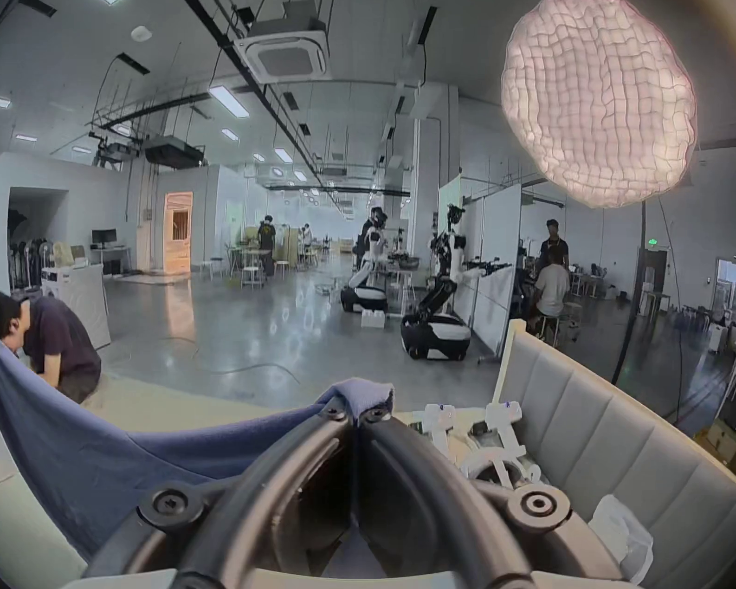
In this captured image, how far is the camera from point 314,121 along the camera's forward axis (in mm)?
6120

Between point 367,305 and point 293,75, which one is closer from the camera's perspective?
point 293,75

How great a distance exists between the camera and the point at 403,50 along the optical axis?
3.39 meters

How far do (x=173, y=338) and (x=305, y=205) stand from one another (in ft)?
17.21

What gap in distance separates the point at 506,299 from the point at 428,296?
2.616ft

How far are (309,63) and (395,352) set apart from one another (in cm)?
345.9

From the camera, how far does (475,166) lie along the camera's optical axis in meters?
6.11

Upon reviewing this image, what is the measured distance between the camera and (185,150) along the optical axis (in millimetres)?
4840

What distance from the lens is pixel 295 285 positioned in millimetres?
5495

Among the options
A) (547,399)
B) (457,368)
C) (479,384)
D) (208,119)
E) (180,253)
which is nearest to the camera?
(547,399)

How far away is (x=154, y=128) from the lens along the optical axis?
438.7 cm

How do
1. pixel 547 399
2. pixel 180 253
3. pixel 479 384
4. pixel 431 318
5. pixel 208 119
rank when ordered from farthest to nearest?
1. pixel 180 253
2. pixel 208 119
3. pixel 431 318
4. pixel 479 384
5. pixel 547 399

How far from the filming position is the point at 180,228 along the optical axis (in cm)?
600.7

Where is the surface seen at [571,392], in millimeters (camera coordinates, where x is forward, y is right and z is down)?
(564, 569, 281)

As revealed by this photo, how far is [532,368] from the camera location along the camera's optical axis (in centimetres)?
76.3

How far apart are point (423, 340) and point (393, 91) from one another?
580.7 cm

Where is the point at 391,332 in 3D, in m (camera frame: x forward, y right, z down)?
(3.309, 0.303, 0.482)

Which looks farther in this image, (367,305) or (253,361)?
(367,305)

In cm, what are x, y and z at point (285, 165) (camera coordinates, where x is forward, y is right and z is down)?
(664.2, -232.5, -364.6)

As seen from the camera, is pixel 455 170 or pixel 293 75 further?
pixel 455 170

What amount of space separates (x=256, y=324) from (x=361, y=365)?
1584 mm

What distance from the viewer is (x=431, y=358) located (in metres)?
2.52

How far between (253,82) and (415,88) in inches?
148.46
